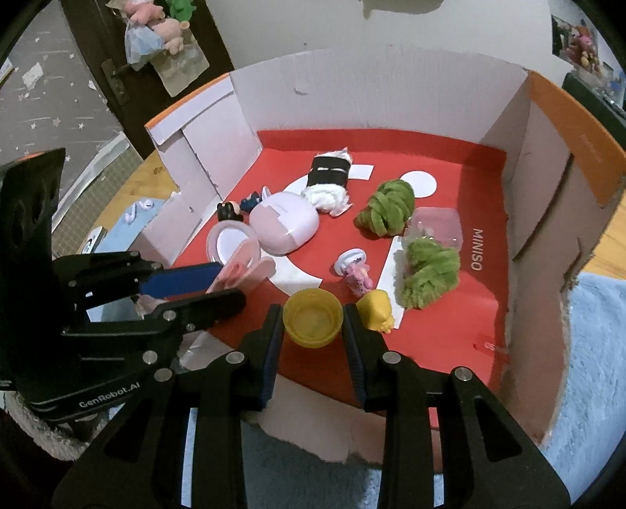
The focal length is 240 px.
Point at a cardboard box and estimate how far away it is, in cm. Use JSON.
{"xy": [474, 117], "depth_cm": 13.4}
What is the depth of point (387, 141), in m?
0.20
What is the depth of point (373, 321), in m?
0.11
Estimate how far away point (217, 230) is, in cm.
16.3
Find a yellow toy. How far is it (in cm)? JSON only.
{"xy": [375, 304], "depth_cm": 11.4}
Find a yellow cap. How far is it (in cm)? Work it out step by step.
Position in the image: (312, 313)
Edge pixels: (311, 288), (314, 348)
Size in the image = sqrt((314 - 311)^2 + (348 - 288)^2) = 60 px
Real size ≈ 3.0 cm
Depth = focal length * real size / size in the image = 240 * 3.0 / 60 = 12.0 cm
